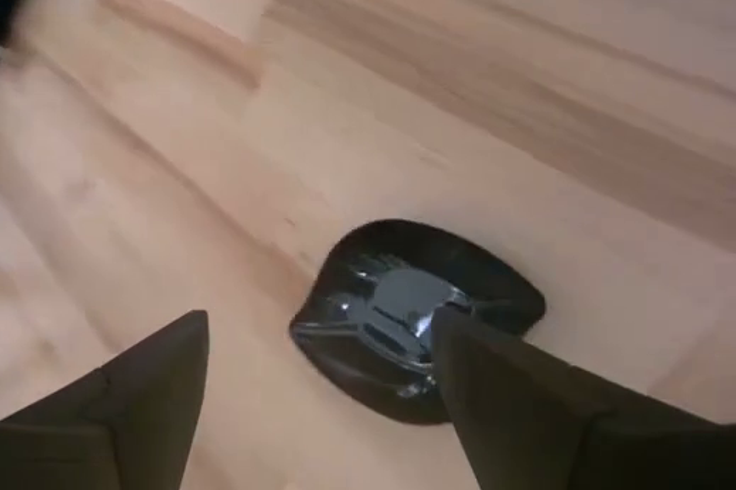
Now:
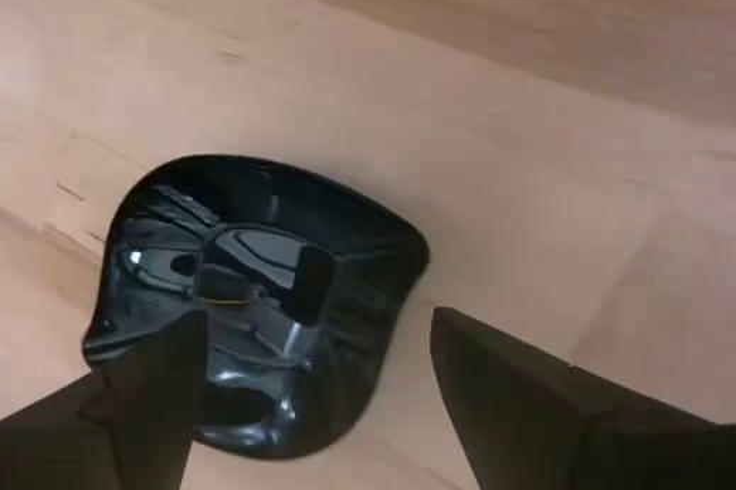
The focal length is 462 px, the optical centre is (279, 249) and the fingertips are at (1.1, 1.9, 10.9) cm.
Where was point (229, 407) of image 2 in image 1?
[377, 383]
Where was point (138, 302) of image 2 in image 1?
[334, 308]
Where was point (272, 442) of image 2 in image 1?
[401, 410]
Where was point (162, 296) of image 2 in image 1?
[350, 307]
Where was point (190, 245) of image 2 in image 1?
[375, 278]
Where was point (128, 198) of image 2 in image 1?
[342, 242]
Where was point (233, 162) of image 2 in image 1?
[416, 227]
